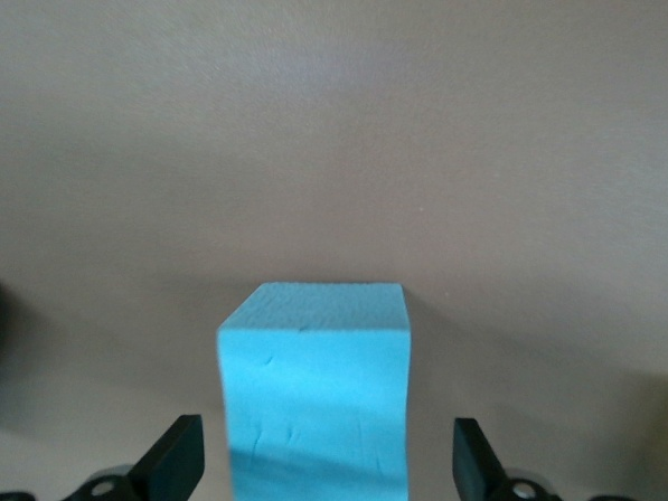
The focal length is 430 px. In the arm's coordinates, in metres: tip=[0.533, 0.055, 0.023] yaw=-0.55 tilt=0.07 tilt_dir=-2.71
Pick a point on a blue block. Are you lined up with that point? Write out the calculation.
Blue block: pixel (317, 391)
Spot straight below the gripper: (332, 427)
Offset right in the image ≈ -0.002 m
Offset up in the image ≈ 0.028 m
Image right, in the arm's axes = (cos(yaw), sin(yaw)) = (cos(-0.55), sin(-0.55)) = (0.853, -0.523)
Image up, in the arm's axes = (-sin(yaw), cos(yaw)) = (0.523, 0.853)
Move = offset right * image right + offset up * image up = -0.002 * (0.853, -0.523) + 0.028 * (0.523, 0.853) = (0.013, 0.025) m
Goal = tip + move = (0.533, 0.055) + (0.013, 0.025) = (0.546, 0.080) m
Length of the move = sqrt(0.013^2 + 0.025^2) = 0.028 m
Lined up (within 0.02 m)? 0.028 >= 0.02, so no
